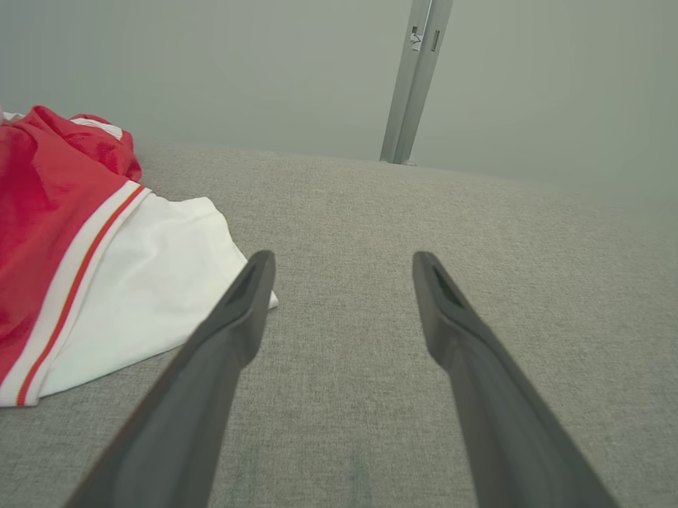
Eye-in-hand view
1. What depth does the camera see the surface at column 214, row 30 at?
59.4 centimeters
2. What depth does the camera see the surface at column 544, row 160 at?
80.0 centimeters
3. What depth does the camera see the surface at column 37, row 291 at?
18.0 centimeters
4. What depth does the camera see the surface at column 642, row 70 at?
68.2 centimeters
5. What depth does the camera see the surface at column 475, row 226 at?
32.6 centimeters
